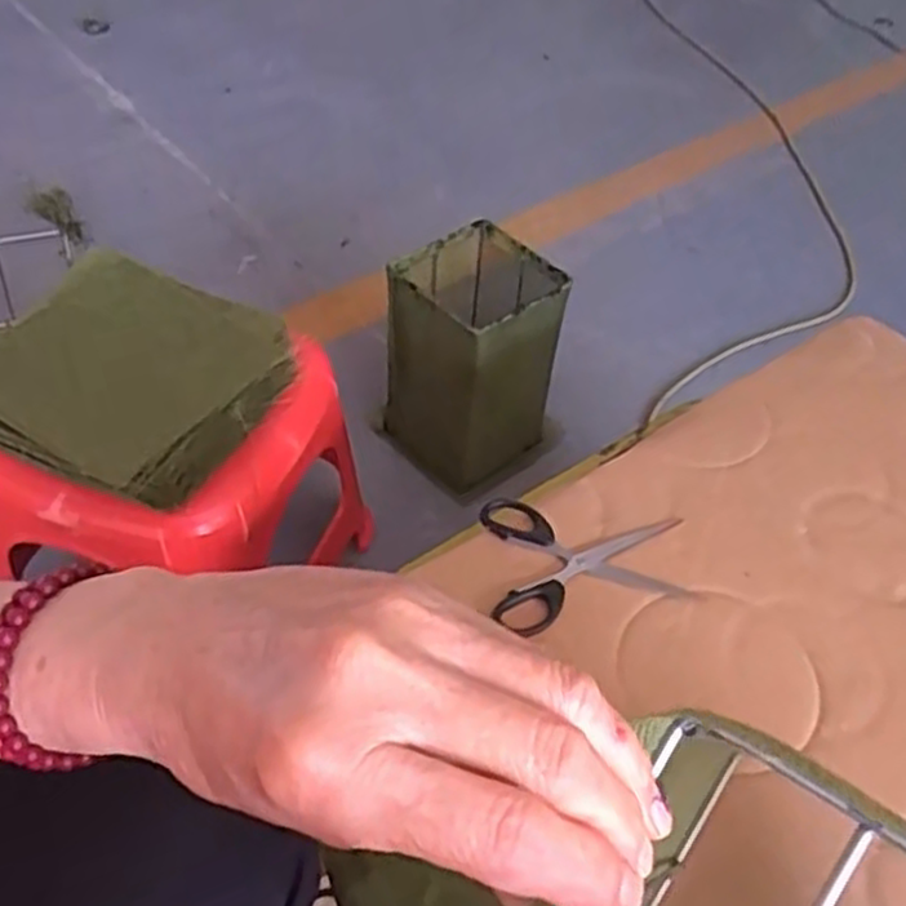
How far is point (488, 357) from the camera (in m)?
0.997
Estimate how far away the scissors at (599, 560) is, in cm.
60.3
